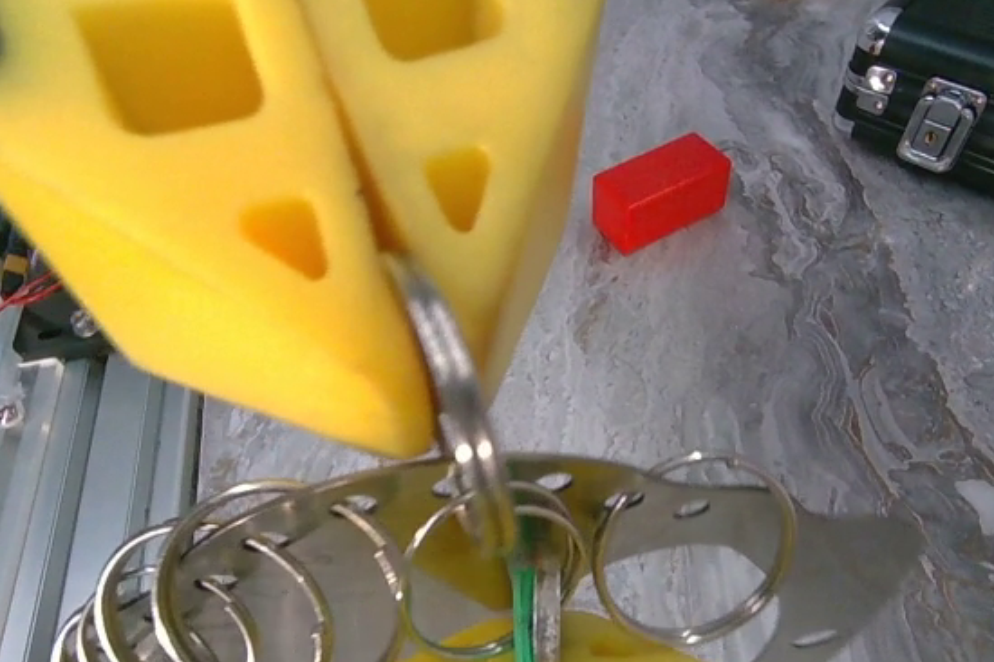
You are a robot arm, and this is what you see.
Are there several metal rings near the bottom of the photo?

Yes, there are.

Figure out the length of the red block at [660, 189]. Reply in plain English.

Probably 3 in.

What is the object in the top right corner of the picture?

It is a black case with a silver metal latch.

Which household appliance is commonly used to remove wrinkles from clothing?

A clothes iron.

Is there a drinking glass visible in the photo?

No, there is not.

